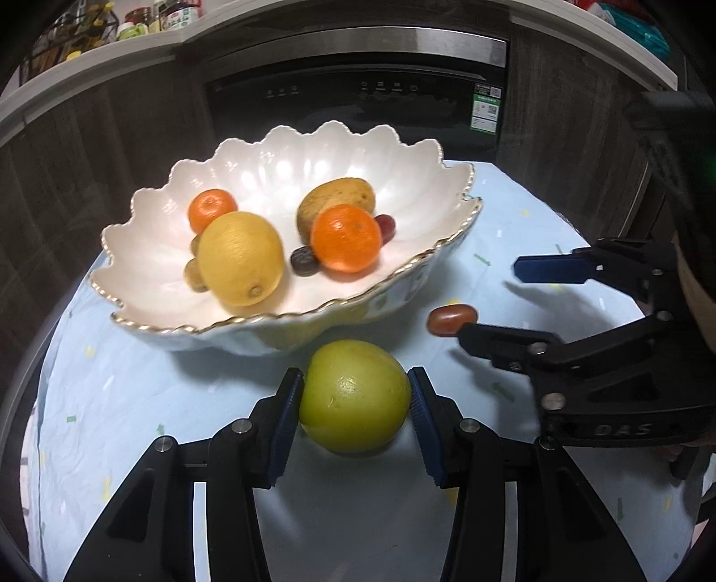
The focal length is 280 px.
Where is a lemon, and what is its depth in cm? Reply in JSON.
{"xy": [242, 258], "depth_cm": 13.5}
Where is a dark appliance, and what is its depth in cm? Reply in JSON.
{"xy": [358, 99], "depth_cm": 37.6}
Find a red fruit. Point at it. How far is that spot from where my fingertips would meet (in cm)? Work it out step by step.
Where the fingertips would meet: pixel (354, 375), depth ≈ 13.1 cm
Red fruit: pixel (452, 319), depth ≈ 15.1 cm
Forward = object depth - fingertip depth = 15.1 - 13.1 = 2.0 cm
Right of the fingertips ≈ 5.6 cm
Down from the fingertips ≈ -2.6 cm
Straight-line distance = sqrt(forward^2 + right^2 + down^2) = sqrt(2.0^2 + 5.6^2 + (-2.6)^2) = 6.5 cm
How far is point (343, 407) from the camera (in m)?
0.090
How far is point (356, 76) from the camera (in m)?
0.343
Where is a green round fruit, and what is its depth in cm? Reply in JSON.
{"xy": [356, 396], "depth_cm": 9.1}
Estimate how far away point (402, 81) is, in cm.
33.0
